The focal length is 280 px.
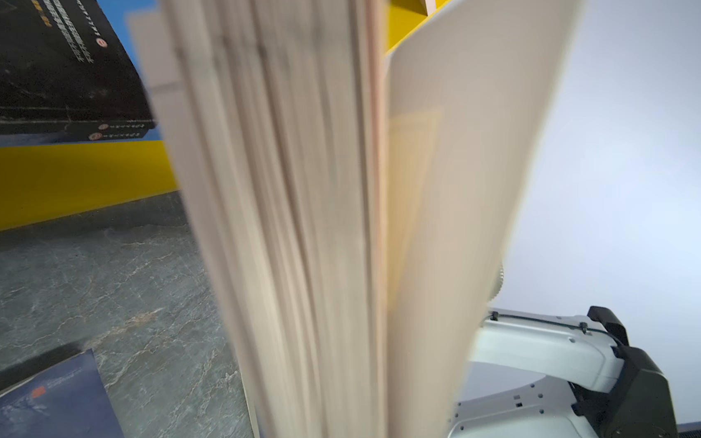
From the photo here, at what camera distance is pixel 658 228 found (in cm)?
59.5

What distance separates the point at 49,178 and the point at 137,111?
15.8cm

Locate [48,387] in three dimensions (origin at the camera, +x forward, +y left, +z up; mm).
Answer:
(222, 252, -131)

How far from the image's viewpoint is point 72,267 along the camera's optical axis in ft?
0.882

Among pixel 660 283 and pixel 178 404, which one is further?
pixel 660 283

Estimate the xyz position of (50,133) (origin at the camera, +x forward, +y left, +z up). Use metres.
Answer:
(0.168, 0.191, 0.050)

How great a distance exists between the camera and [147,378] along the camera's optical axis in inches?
11.12

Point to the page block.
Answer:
[303,230]

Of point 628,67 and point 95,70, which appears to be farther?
point 628,67

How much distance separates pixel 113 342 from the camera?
0.891 feet

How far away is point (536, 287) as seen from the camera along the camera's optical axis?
0.687 meters

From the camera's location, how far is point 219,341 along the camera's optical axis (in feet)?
1.184

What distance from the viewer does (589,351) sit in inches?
12.25

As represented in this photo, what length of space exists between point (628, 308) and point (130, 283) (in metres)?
0.914

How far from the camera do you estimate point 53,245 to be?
264 mm

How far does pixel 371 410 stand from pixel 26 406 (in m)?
0.319

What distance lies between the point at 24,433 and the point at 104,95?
0.248 m

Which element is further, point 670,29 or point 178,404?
point 670,29
